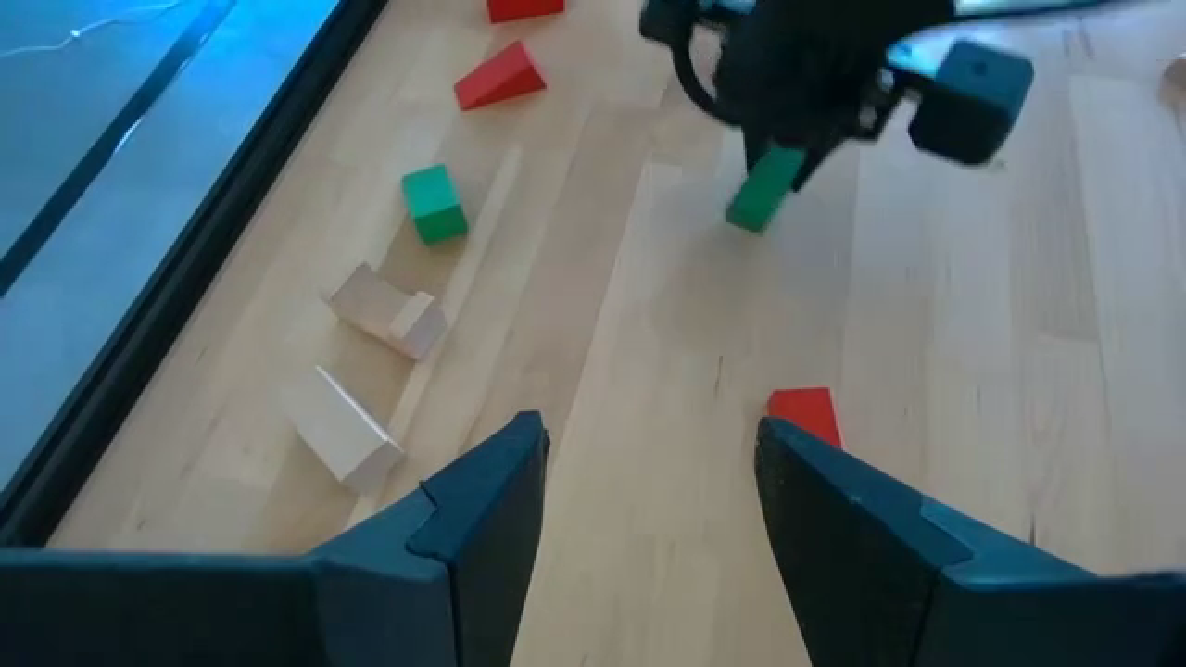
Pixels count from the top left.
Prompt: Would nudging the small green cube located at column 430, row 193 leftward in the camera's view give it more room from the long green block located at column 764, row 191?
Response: yes

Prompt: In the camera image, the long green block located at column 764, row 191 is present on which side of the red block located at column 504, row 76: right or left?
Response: right

